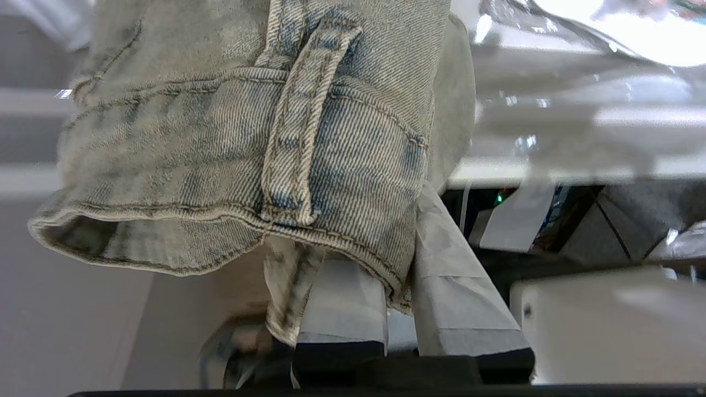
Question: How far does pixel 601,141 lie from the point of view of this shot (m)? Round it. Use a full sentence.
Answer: Pixel 601,141 lies at roughly 0.29 metres from the camera.

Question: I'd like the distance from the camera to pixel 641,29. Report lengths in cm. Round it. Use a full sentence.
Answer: Pixel 641,29 lies at roughly 38 centimetres from the camera.

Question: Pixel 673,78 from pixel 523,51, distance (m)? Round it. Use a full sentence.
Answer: Between pixel 673,78 and pixel 523,51, the distance is 0.16 metres.

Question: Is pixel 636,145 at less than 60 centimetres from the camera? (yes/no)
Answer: Yes

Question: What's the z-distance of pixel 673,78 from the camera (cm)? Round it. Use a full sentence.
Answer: Pixel 673,78 sits 40 centimetres from the camera.

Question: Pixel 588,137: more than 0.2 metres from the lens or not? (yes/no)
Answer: Yes

